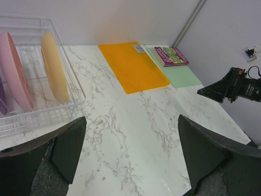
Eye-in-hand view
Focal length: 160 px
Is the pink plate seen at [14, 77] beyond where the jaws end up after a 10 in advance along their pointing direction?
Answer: no
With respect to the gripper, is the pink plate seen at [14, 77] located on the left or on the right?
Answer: left
